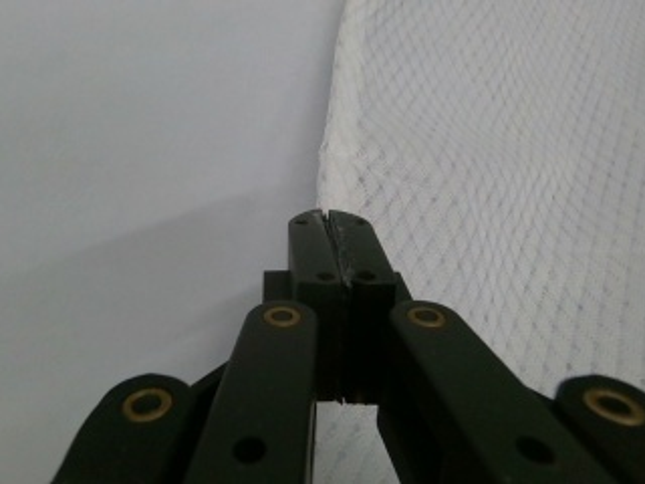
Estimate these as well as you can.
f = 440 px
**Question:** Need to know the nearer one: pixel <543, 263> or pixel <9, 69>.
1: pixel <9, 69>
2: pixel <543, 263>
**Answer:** 1

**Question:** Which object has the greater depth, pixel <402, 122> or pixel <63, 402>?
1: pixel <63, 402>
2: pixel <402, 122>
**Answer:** 2

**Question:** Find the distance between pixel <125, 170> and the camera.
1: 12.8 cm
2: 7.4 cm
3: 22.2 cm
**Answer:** 1

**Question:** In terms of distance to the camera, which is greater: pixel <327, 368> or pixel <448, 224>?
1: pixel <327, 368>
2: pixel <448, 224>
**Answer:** 2

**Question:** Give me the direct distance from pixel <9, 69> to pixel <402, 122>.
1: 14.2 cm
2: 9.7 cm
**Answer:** 1

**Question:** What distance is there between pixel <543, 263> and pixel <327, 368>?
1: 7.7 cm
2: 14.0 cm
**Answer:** 2

